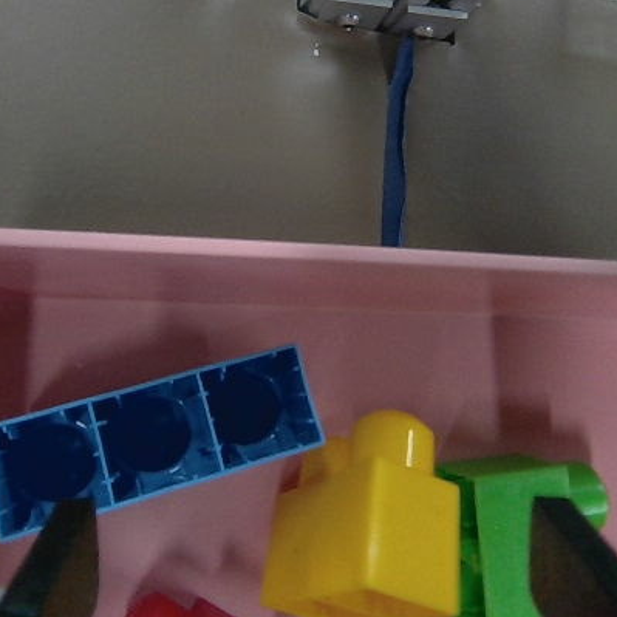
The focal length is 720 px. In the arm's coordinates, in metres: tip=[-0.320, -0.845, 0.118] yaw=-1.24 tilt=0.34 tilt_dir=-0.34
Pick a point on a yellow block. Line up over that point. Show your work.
Yellow block: pixel (364, 542)
Going straight down, the gripper lands at: (261, 465)
Offset right in the picture ≈ 0.028 m
Offset up in the picture ≈ -0.021 m
Picture right, in the arm's axes = (cos(yaw), sin(yaw)) = (cos(-1.24), sin(-1.24)) = (0.325, -0.946)
Picture up, in the arm's axes = (-sin(yaw), cos(yaw)) = (0.946, 0.325)
Move = offset right × picture right + offset up × picture up = 0.028 × (0.325, -0.946) + (-0.021) × (0.946, 0.325) = (-0.011, -0.033) m
Goal = tip + move = (-0.320, -0.845) + (-0.011, -0.033) = (-0.331, -0.878) m
Length of the move = √((-0.011)² + (-0.033)²) = 0.035 m
Already lined up (within 0.02 m)? 0.035 ≥ 0.02, so no
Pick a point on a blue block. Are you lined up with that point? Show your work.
Blue block: pixel (124, 447)
Going straight down, the gripper lands at: (261, 465)
Offset right in the picture ≈ -0.042 m
Offset up in the picture ≈ 0.007 m
Picture right, in the arm's axes = (cos(yaw), sin(yaw)) = (cos(-1.24), sin(-1.24)) = (0.325, -0.946)
Picture up, in the arm's axes = (-sin(yaw), cos(yaw)) = (0.946, 0.325)
Move = offset right × picture right + offset up × picture up = -0.042 × (0.325, -0.946) + 0.007 × (0.946, 0.325) = (-0.007, 0.042) m
Goal = tip + move = (-0.320, -0.845) + (-0.007, 0.042) = (-0.327, -0.803) m
Length of the move = √((-0.007)² + 0.042²) = 0.043 m
Lined up (within 0.02 m)? 0.043 ≥ 0.02, so no
